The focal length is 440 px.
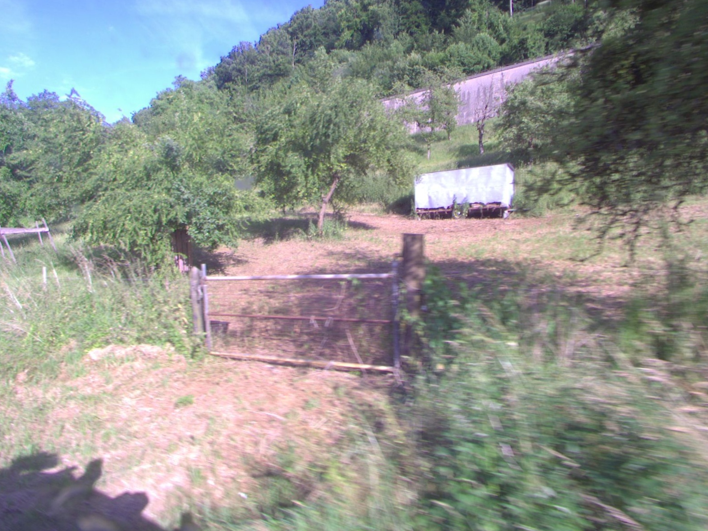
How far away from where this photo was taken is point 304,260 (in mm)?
16191

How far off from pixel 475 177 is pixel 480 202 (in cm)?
123

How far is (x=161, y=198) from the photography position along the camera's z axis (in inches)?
442

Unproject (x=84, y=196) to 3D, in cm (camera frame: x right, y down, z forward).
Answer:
(-792, -195, 1299)

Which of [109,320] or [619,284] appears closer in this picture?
[109,320]

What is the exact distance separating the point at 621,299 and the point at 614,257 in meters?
3.96

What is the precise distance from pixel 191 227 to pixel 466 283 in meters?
8.31

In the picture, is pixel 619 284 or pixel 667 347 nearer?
pixel 667 347

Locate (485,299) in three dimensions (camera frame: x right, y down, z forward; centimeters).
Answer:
(279, 70, 939)

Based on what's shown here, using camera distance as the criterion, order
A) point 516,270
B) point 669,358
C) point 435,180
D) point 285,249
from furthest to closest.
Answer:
point 435,180 > point 285,249 > point 516,270 > point 669,358

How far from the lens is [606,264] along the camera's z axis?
11149 mm

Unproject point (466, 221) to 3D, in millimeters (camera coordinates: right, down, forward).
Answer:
(5502, -2063, 21722)

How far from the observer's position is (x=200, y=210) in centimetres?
1339

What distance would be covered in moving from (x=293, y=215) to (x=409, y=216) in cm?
723

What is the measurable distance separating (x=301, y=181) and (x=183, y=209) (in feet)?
17.9

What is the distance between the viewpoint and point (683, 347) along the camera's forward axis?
377 cm

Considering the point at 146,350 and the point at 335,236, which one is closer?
the point at 146,350

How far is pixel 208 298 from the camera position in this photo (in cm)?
650

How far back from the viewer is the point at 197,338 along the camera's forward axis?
5875 millimetres

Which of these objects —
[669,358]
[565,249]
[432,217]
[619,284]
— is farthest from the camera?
[432,217]

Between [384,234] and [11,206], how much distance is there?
18375 mm

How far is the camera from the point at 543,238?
15.9 m

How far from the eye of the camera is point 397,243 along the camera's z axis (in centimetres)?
1802
